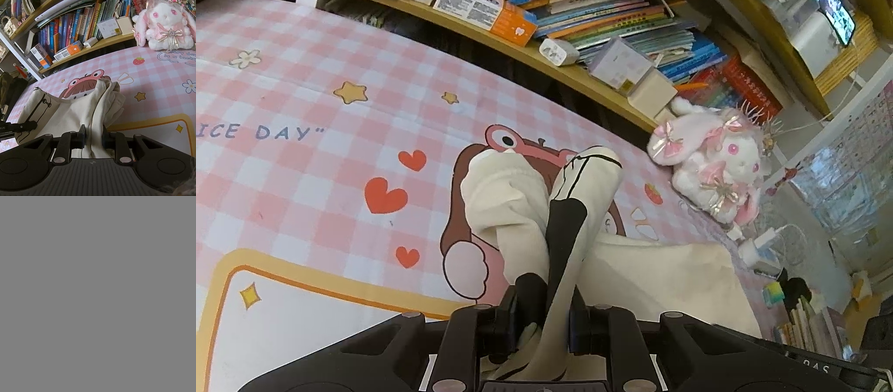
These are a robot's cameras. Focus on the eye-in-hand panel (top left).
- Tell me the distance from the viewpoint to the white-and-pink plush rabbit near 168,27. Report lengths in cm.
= 22.6
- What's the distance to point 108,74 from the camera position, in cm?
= 33.8
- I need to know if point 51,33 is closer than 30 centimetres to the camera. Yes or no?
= no
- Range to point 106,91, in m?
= 0.154
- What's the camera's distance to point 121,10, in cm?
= 35.2
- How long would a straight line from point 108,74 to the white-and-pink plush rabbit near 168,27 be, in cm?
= 24.1
